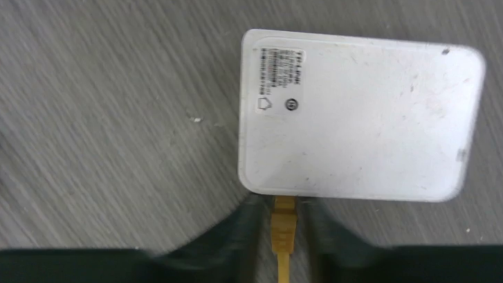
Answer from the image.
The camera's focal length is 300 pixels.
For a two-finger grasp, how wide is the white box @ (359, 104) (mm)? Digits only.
69
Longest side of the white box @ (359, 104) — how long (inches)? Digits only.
4.2
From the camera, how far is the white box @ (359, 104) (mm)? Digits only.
128
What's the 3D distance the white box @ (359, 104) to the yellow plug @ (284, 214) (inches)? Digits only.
2.4
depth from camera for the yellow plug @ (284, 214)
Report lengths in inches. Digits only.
5.7
